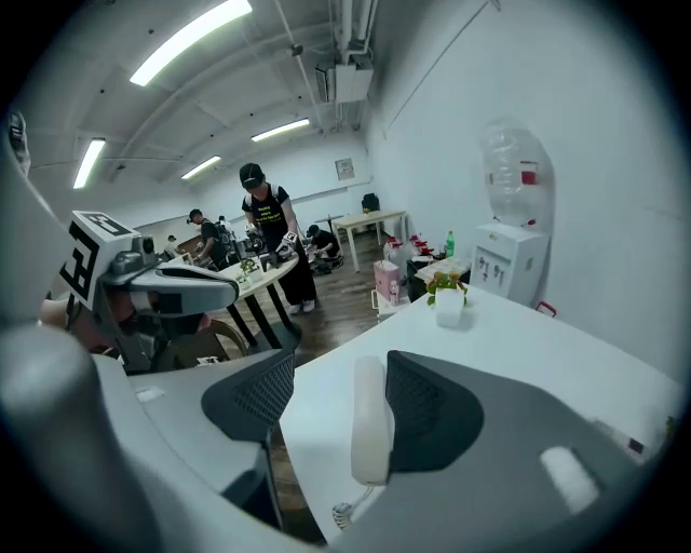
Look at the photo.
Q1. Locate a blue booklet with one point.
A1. No blue booklet in view, so I can't say.

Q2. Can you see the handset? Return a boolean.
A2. true

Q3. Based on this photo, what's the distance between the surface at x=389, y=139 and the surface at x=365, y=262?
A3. roughly 7.0ft

